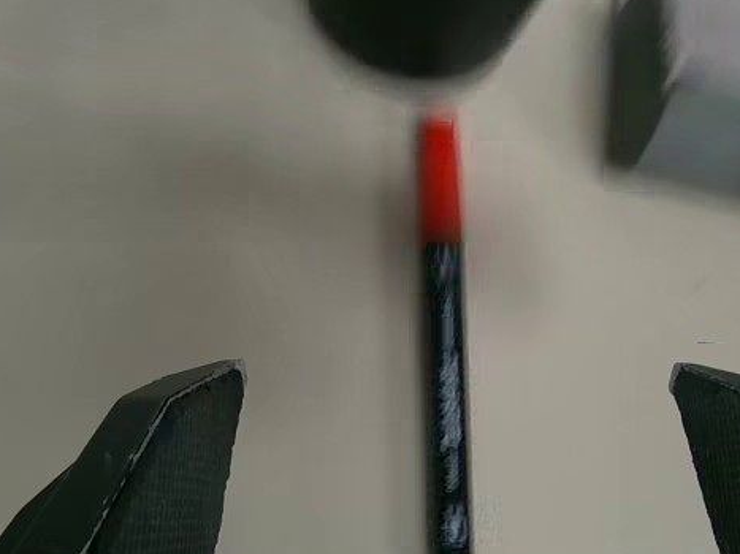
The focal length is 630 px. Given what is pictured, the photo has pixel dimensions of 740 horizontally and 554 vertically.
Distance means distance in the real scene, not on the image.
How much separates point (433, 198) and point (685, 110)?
8.0 centimetres

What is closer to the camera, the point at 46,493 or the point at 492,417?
the point at 46,493

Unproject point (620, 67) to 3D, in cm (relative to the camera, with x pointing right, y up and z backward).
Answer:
(8.0, 6.7, -19.8)

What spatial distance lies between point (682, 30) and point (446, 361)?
11.7 cm

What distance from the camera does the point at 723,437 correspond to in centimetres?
8.3

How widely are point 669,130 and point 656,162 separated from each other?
0.034ft

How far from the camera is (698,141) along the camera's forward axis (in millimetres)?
186

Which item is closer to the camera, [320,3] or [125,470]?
[125,470]

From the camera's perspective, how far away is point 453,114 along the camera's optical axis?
18.9 cm

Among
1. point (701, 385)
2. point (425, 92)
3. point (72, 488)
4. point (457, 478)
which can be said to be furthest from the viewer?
point (425, 92)

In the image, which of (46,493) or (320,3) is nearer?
(46,493)

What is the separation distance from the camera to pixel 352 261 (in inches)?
6.71

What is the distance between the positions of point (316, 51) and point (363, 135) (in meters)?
0.030

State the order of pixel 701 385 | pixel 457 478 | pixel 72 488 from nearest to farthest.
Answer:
pixel 72 488 < pixel 701 385 < pixel 457 478

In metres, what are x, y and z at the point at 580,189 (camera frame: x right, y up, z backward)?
(0.064, 0.027, -0.188)

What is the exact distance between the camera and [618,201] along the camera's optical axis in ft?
0.621

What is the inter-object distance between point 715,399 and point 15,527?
9.0 centimetres

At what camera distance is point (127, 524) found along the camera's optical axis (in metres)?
0.063

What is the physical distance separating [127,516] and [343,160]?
13.0 centimetres

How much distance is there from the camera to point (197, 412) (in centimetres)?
8.3

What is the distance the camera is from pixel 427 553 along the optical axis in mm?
152

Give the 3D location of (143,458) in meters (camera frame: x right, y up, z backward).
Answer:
(-0.025, -0.020, -0.067)

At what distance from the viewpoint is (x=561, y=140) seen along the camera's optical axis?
0.630ft
